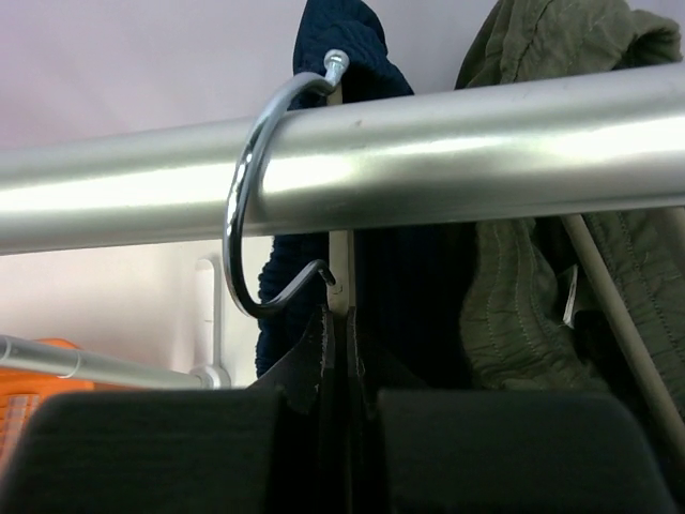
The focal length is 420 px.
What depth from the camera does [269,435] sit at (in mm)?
35

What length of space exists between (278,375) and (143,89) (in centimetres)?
41.5

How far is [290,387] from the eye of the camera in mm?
79

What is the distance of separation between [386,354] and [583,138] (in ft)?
0.198

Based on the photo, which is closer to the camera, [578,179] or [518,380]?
[578,179]

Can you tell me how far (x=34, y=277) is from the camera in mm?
688

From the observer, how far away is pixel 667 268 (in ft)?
0.627

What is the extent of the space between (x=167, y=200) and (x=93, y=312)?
65.9cm

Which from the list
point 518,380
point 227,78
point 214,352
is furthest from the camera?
point 214,352

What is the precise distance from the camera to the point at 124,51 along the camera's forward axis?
36.4 cm

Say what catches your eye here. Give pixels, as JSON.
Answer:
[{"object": "silver hanger", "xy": [242, 214]}]

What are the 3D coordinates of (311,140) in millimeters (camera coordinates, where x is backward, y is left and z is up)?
(-88, 7, 25)

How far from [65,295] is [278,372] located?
0.723m

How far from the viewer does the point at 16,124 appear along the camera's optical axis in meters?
0.447

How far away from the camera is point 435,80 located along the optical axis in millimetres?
404

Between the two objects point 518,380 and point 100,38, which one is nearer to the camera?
point 518,380

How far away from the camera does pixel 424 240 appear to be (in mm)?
192

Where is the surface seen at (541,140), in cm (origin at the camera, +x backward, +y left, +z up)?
(-8.0, -3.7, 2.3)
